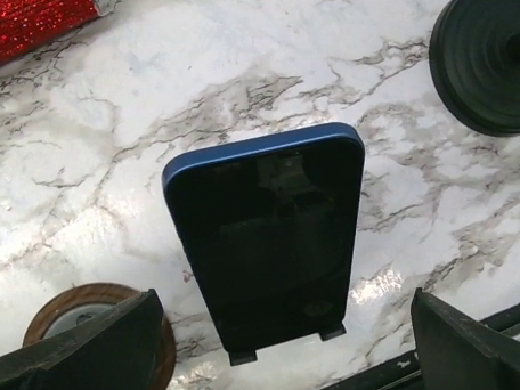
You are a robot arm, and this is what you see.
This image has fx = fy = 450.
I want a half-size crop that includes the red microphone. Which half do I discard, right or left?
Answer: Right
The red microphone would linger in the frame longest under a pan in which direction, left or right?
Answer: Left
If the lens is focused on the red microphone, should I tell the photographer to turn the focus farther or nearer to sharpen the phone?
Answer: Nearer
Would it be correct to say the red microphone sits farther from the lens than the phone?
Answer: Yes
